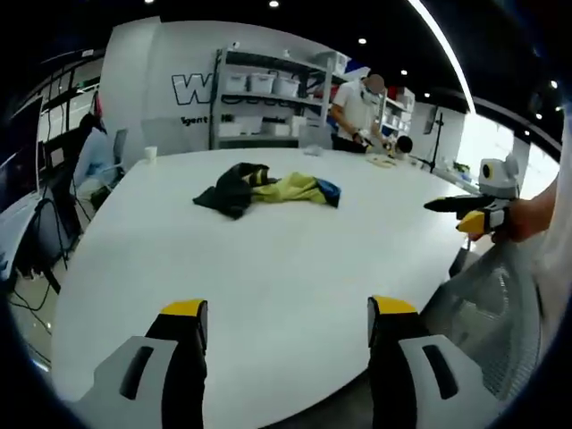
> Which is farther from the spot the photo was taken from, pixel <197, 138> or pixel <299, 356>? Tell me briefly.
Ranking pixel <197, 138> and pixel <299, 356> by depth, the farther comes out as pixel <197, 138>.
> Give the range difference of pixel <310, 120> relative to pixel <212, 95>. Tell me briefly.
The distance from the camera to pixel <310, 120> exceeds that to pixel <212, 95> by 0.50 meters.
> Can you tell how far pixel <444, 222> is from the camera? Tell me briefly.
From where the picture was taken, pixel <444, 222> is about 0.52 meters away.
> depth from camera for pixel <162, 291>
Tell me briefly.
Looking through the camera, pixel <162, 291> is about 0.21 meters away.
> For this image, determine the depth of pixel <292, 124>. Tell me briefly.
From the viewpoint of this photo, pixel <292, 124> is 2.41 meters away.
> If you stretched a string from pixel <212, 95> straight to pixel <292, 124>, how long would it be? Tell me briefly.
The real-world distance between pixel <212, 95> and pixel <292, 124> is approximately 1.24 meters.
